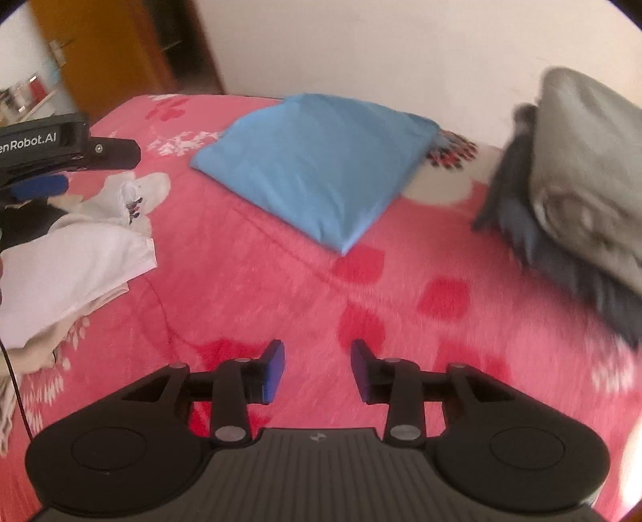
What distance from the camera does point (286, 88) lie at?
50.23 inches

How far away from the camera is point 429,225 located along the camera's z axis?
1.079ft

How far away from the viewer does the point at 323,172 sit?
1.232ft

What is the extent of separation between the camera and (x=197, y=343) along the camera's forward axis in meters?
0.273

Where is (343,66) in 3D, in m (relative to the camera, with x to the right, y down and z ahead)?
(0.103, -0.861, 1.027)

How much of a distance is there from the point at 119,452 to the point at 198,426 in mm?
196

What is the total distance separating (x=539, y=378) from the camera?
0.215m

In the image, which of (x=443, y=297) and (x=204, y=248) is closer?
(x=443, y=297)

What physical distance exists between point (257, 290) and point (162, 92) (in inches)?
95.68

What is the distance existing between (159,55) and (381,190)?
2426 millimetres

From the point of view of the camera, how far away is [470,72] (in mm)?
763

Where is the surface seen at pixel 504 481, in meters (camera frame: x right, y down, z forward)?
(0.034, 0.038, 0.037)

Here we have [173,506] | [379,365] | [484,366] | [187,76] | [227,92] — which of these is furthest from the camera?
[187,76]

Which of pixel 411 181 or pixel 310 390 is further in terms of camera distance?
pixel 411 181

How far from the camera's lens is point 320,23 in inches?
35.15

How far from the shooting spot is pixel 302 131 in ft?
1.413

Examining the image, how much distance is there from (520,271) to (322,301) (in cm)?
22.4

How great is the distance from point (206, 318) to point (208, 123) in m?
0.430

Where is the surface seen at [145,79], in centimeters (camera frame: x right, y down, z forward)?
(-131.1, -146.9, 162.5)

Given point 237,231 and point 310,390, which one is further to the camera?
point 237,231

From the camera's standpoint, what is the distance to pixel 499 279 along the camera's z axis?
0.912 feet

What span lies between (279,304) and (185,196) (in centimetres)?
23.5

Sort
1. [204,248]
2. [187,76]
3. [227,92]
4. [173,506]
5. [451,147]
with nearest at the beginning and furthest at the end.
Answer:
[173,506] < [204,248] < [451,147] < [227,92] < [187,76]
